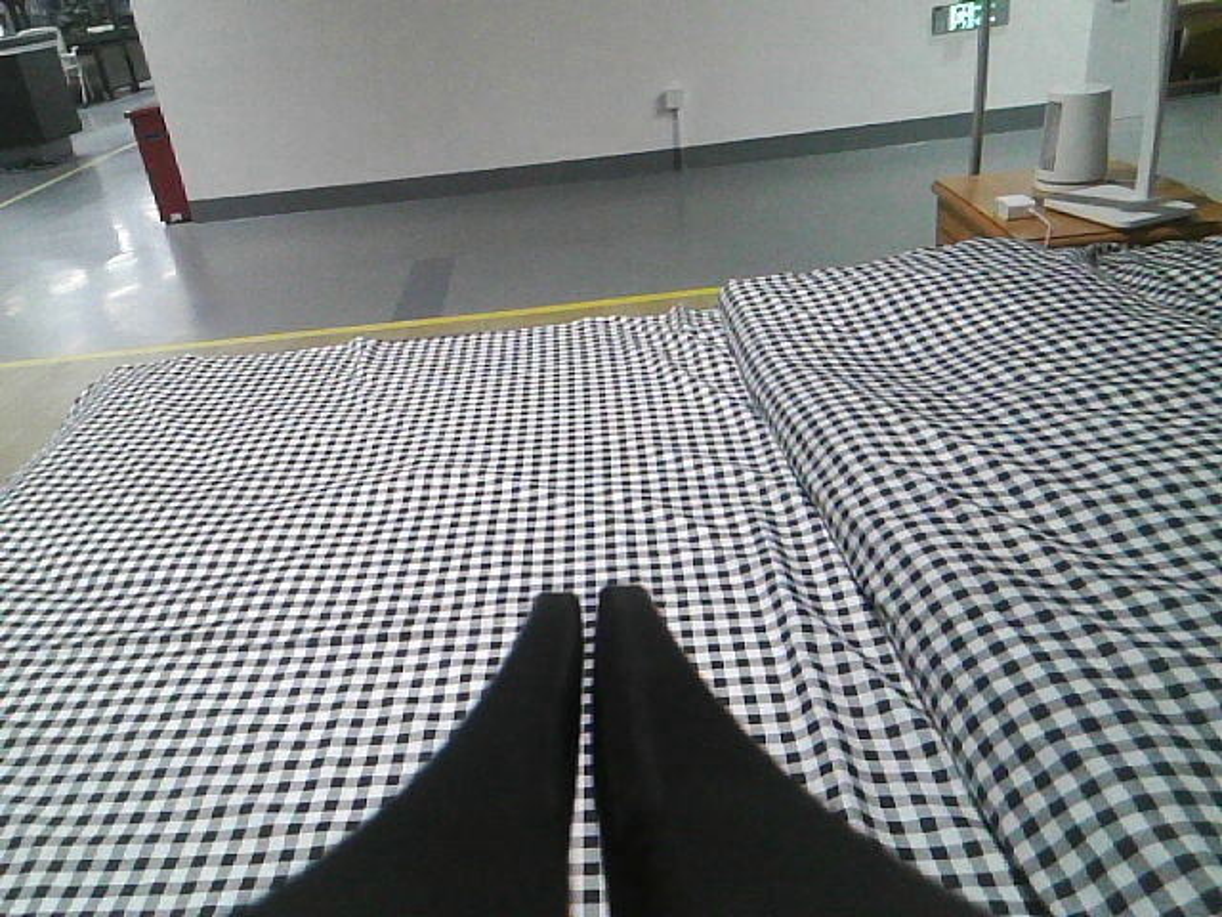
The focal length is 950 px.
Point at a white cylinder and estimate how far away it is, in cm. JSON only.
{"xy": [1075, 115], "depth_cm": 177.7}
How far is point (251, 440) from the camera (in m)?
1.254
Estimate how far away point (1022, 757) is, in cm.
57.7
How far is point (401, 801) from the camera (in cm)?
7.3
